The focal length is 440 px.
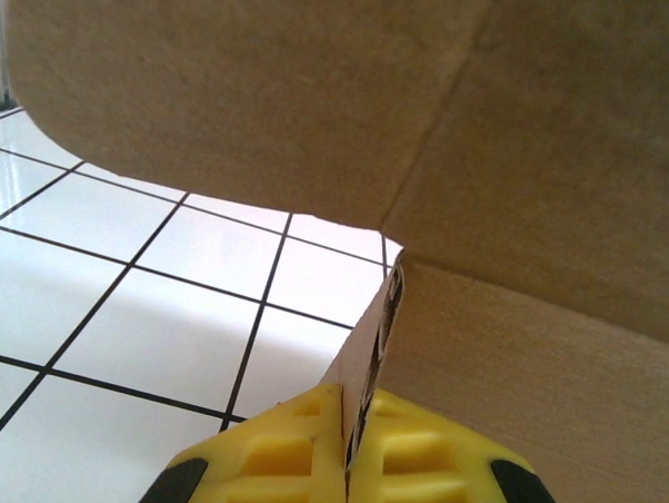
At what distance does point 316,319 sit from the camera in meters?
0.33

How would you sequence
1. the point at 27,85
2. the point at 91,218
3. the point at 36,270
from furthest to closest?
the point at 91,218
the point at 36,270
the point at 27,85

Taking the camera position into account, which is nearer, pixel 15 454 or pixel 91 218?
pixel 15 454

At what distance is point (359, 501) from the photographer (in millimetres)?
56

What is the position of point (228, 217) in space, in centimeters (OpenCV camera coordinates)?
(-9.8, -3.1, 40.7)

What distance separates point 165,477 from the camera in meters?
0.06

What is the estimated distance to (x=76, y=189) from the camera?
1.216 feet

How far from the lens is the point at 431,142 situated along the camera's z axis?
6.5 centimetres

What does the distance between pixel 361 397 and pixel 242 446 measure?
2.0cm

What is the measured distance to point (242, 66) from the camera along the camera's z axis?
0.06 m

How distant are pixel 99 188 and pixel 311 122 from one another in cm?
37.8

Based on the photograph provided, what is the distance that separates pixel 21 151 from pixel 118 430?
30.3cm

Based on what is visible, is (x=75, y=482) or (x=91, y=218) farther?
(x=91, y=218)

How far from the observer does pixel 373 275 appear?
402mm

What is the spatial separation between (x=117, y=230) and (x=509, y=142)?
34.3 centimetres

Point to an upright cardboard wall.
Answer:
[371,328]

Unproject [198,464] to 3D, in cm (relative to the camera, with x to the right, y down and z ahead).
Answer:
(-2.0, 3.1, 6.3)

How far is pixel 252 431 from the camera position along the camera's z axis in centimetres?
7.3
